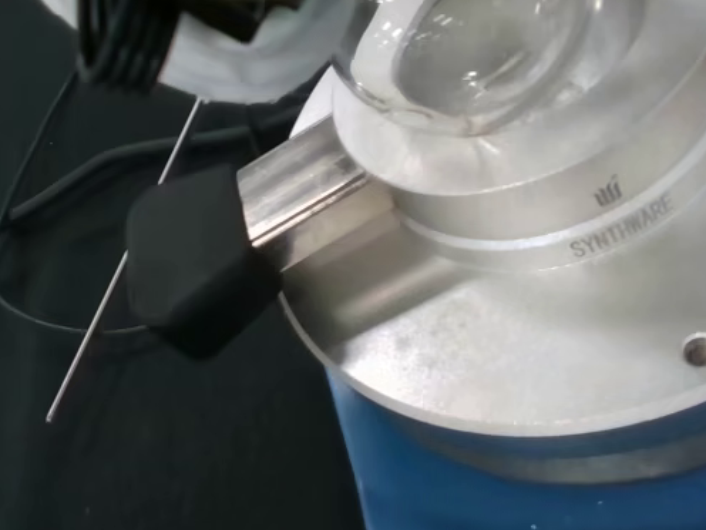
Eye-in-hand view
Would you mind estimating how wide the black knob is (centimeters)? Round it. Roughly 3 cm.
